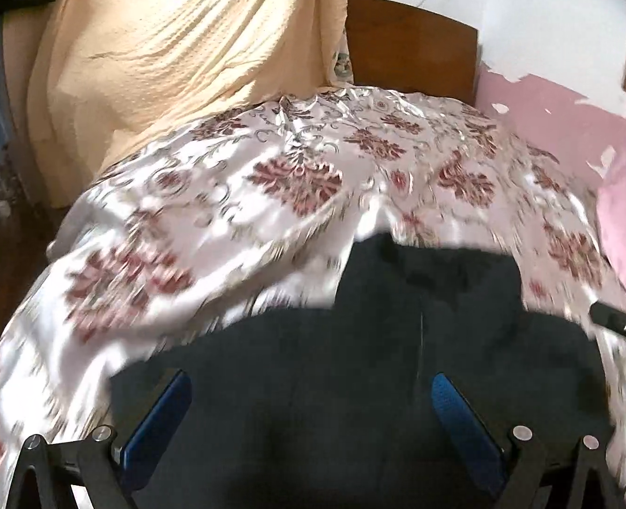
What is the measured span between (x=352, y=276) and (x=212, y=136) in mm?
466

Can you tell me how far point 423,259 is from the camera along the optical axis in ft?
0.97

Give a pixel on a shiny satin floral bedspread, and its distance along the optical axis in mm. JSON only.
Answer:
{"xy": [298, 184], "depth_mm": 428}

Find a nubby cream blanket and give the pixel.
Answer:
(167,57)

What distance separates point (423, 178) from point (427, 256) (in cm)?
24.4

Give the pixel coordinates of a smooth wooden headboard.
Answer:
[410, 43]

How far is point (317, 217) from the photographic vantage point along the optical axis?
13.60 inches

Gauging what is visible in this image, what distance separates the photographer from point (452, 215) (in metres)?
0.44

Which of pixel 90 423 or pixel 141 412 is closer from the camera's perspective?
pixel 141 412

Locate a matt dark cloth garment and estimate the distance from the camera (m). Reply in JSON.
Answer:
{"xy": [363, 385], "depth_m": 0.185}

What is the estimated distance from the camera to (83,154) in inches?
24.74

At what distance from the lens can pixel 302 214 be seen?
376 millimetres

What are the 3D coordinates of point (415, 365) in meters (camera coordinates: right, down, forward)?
(0.079, 0.083, 0.199)

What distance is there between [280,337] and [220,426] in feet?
0.25

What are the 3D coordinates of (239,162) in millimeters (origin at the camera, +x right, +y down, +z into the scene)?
(-120, -154, 451)

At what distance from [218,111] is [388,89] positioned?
0.91m

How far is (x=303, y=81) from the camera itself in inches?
38.81

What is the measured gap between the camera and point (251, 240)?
33.1cm

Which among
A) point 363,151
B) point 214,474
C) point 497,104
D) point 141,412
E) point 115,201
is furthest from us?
point 497,104

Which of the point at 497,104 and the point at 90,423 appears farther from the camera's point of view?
the point at 497,104

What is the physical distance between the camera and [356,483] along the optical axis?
0.419 feet
